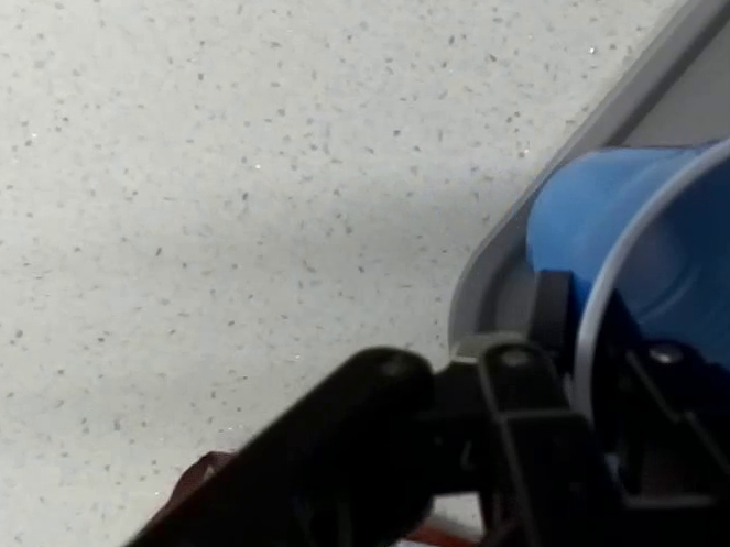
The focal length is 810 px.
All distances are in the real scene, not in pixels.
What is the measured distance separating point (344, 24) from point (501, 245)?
10.1 cm

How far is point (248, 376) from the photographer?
0.328 metres

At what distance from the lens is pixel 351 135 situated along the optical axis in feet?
0.995

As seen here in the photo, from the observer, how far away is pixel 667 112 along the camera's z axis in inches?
11.79

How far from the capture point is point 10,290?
32.0cm

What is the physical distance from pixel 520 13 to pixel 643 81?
0.173ft

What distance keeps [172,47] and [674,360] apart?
0.228 metres

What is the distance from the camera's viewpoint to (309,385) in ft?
1.077

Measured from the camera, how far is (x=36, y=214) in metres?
0.312

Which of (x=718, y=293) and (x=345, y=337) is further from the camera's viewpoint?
(x=345, y=337)

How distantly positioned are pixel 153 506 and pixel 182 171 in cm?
14.2

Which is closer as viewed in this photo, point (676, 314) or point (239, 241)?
point (676, 314)

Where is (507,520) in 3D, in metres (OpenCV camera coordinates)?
(0.016, 0.028, 0.092)

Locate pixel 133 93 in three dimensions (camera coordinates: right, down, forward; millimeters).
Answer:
(-85, -67, 301)

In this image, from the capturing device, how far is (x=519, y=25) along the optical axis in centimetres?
29.4

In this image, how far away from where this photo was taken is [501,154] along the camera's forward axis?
0.305 m

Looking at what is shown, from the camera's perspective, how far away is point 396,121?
30.2cm

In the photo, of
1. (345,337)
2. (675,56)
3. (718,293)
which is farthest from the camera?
(345,337)

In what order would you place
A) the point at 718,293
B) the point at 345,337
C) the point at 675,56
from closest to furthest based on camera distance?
the point at 718,293
the point at 675,56
the point at 345,337

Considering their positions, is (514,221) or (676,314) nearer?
(676,314)

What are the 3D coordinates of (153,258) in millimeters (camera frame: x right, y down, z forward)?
(-81, -6, 316)

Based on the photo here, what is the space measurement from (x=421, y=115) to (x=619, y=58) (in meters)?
0.078

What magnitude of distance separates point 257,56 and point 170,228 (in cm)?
7.3
